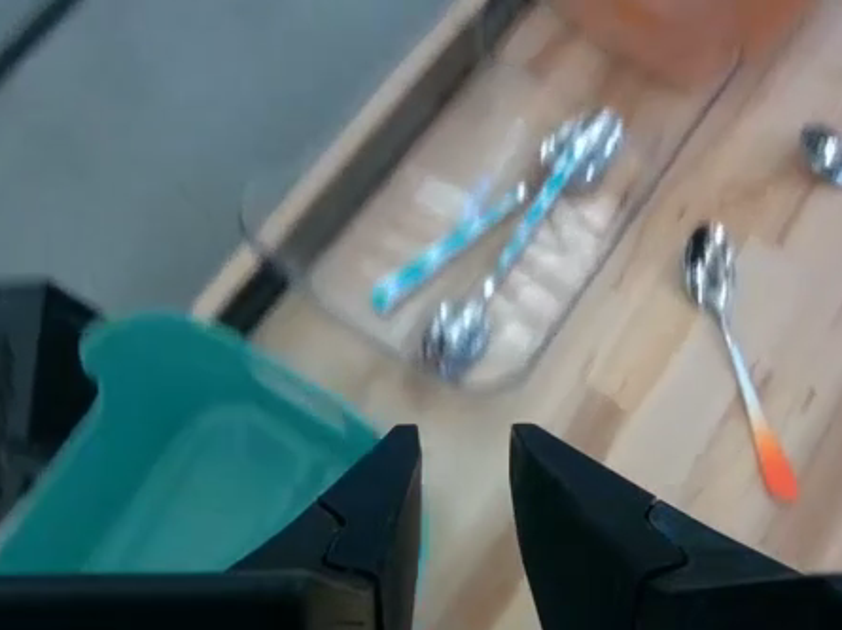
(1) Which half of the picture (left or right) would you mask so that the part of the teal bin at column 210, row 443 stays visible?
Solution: Right.
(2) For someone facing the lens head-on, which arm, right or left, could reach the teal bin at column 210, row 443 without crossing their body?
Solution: Right.
